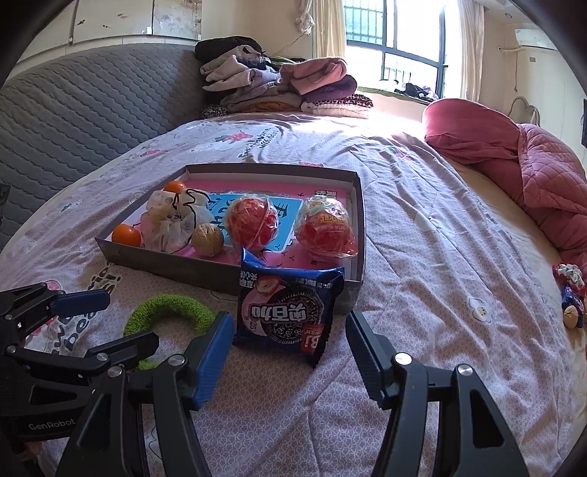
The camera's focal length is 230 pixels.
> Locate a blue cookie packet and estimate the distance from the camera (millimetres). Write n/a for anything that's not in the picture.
<286, 312>, 133 mm
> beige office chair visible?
No
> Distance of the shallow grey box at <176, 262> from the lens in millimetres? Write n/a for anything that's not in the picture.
177 mm
